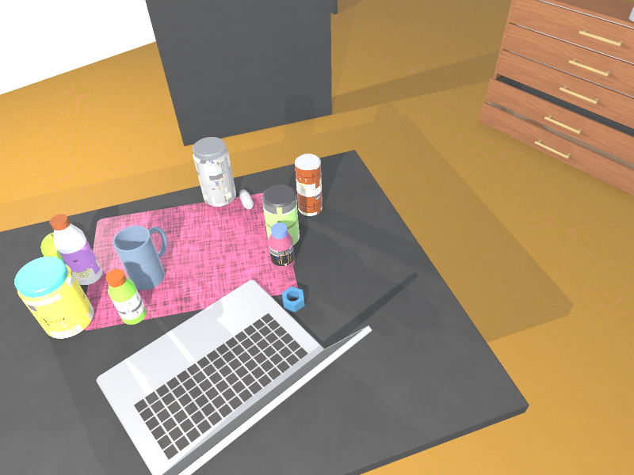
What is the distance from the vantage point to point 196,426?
0.754m

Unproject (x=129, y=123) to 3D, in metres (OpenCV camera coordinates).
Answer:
(-0.972, -0.590, 2.583)

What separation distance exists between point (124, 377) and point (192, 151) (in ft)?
5.667

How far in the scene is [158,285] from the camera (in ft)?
3.169

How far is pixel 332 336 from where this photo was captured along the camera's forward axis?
87.3 cm

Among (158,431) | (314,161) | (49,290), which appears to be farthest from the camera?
(314,161)

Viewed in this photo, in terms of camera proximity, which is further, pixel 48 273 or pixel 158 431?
pixel 48 273

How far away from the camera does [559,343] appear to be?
1.595 m

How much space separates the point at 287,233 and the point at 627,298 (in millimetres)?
1380

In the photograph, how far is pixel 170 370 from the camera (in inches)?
32.38

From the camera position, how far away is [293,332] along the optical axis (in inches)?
34.09

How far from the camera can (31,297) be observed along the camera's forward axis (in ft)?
2.629

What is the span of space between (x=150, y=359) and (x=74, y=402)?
0.131 metres

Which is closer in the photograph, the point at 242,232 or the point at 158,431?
the point at 158,431

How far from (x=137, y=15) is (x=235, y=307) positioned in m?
2.846

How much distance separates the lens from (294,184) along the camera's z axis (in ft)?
3.834

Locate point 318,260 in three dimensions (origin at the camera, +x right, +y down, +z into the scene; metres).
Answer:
(0.004, 0.047, 0.999)
